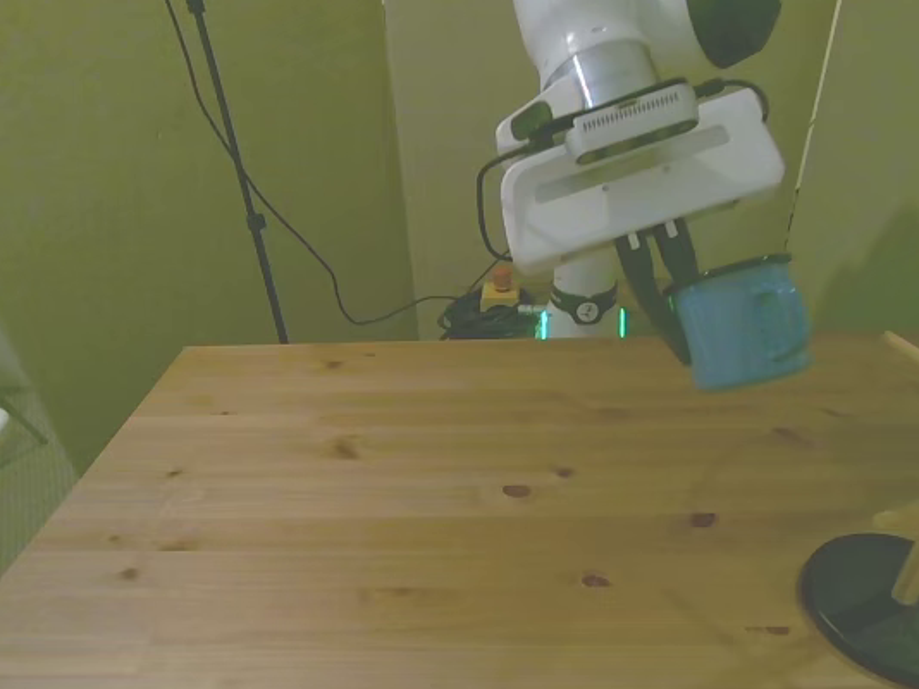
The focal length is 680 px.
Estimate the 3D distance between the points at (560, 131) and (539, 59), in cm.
7.0
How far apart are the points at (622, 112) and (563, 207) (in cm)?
7.6
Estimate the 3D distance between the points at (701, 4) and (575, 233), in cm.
20.6
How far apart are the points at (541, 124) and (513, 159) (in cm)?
3.0
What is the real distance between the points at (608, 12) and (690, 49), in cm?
9.2
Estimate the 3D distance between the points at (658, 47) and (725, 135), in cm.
11.5
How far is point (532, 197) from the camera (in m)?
0.49
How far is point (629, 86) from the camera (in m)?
0.46
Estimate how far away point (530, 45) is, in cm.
51.4
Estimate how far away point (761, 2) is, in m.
0.51
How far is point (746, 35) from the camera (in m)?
0.52
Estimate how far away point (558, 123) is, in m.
0.48
